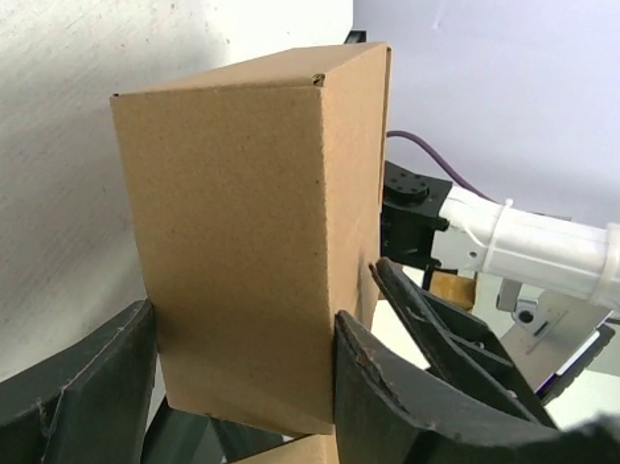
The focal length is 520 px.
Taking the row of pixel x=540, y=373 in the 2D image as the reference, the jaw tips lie above it.
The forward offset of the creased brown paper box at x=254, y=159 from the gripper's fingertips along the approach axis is 0.009 m.
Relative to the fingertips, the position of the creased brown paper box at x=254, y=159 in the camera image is higher.
